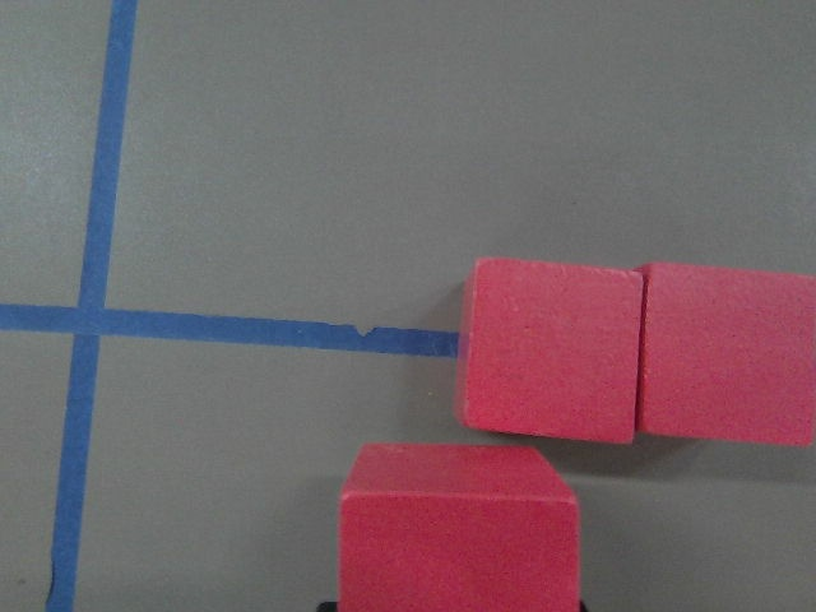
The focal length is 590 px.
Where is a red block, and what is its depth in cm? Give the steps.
Position in the image: (451, 528)
Edges: (341, 527), (578, 527)
Size in the image = 578 - 341 = 237 px
Real size ≈ 5.2 cm
Depth = focal length · real size / size in the image = 590 · 5.2 / 237 = 12.9 cm
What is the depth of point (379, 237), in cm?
22.6
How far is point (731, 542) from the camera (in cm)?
21.5
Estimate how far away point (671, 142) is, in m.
0.228
